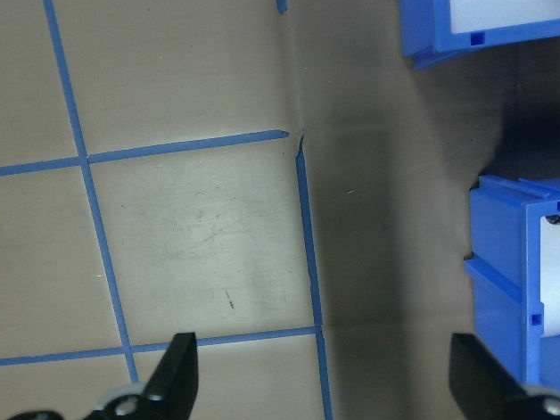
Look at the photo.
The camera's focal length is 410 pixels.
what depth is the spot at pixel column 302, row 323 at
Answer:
50.9 cm
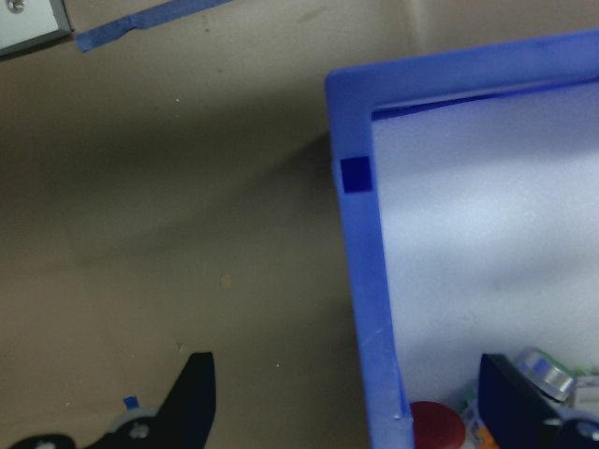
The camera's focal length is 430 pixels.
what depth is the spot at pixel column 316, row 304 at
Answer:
27.6 cm
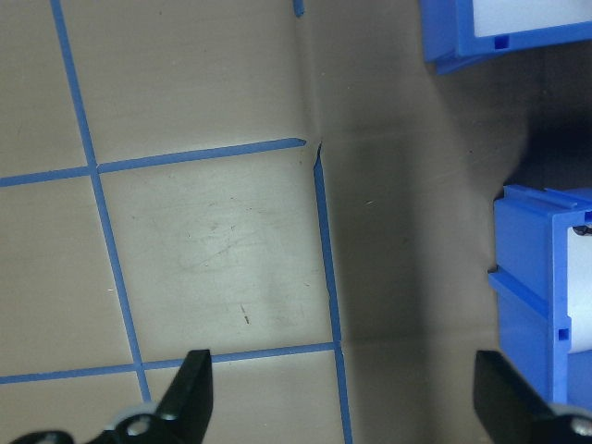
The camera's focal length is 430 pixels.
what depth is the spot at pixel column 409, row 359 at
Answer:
51.2 cm
